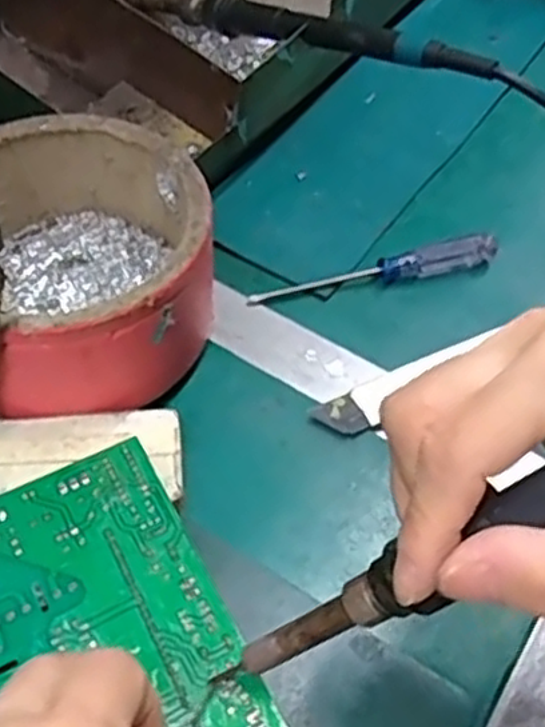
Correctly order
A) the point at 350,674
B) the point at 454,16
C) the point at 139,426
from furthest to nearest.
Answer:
the point at 454,16 → the point at 139,426 → the point at 350,674

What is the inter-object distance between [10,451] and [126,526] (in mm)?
66

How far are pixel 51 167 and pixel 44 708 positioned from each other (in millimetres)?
255

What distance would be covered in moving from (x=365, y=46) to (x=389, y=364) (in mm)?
154

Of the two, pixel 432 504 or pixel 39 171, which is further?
pixel 39 171

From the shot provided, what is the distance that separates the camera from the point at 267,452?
343mm

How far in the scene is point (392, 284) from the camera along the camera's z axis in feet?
1.304

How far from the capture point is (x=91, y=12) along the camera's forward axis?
16.17 inches

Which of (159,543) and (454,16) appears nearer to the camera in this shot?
(159,543)

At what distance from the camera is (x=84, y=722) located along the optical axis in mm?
181

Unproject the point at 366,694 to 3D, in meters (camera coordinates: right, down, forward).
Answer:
(0.031, 0.111, 0.291)

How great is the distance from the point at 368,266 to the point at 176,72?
0.130 m

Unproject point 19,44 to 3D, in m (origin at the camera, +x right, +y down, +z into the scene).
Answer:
(-0.136, -0.172, 0.452)

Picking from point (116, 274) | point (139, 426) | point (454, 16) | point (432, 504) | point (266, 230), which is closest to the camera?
point (432, 504)

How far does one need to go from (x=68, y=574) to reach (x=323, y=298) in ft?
0.575

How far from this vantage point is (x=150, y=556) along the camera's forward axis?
0.901 ft

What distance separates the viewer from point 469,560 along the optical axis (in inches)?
7.37

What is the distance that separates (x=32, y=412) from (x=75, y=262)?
7.8cm

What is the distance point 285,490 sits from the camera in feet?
1.098

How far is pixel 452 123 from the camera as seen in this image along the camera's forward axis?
469 millimetres

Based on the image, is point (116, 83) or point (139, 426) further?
point (116, 83)

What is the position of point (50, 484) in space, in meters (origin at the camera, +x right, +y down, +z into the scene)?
(-0.076, 0.041, 0.290)

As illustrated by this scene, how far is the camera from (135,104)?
42.2 centimetres
